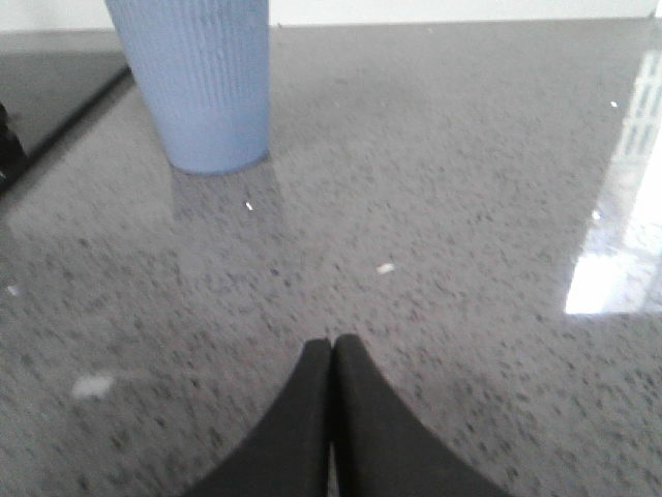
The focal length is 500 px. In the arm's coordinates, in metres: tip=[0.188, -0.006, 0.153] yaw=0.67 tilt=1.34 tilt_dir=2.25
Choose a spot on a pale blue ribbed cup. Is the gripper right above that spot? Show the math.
Pale blue ribbed cup: at (198, 78)
Spot straight below the gripper: (345, 468)
Gap right in the picture ≈ -0.058 m
Gap up in the picture ≈ 0.153 m
Picture right, in the arm's axes = (cos(yaw), sin(yaw)) = (cos(0.67), sin(0.67)) = (0.784, 0.621)
Picture up, in the arm's axes = (-sin(yaw), cos(yaw)) = (-0.621, 0.784)
Move = gap right × picture right + gap up × picture up = -0.058 × (0.784, 0.621) + 0.153 × (-0.621, 0.784) = (-0.140, 0.084) m
Target = tip + move = (0.188, -0.006) + (-0.140, 0.084) = (0.048, 0.078) m
Distance to move = √((-0.140)² + 0.084²) = 0.163 m
Lined up (within 0.02 m)? 0.163 ≥ 0.02, so no
